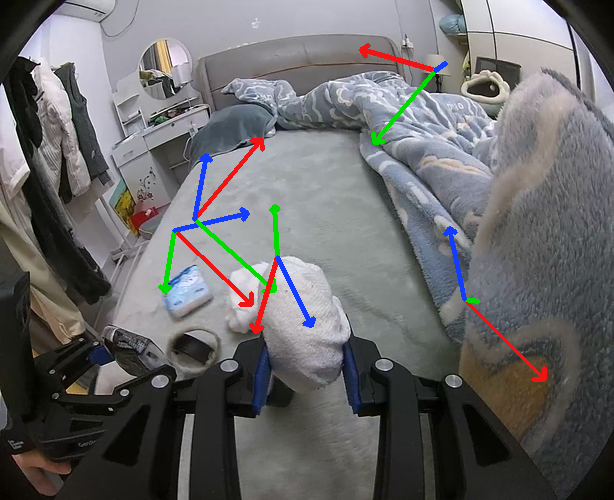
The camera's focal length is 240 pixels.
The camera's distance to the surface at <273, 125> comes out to 90 centimetres.
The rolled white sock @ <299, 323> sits 9 centimetres from the camera.
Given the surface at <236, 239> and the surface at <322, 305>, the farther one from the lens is the surface at <236, 239>.
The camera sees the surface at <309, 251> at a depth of 30 centimetres.
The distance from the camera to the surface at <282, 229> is 35 centimetres.
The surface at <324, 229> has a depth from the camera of 34 centimetres.
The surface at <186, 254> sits 35 centimetres from the camera.
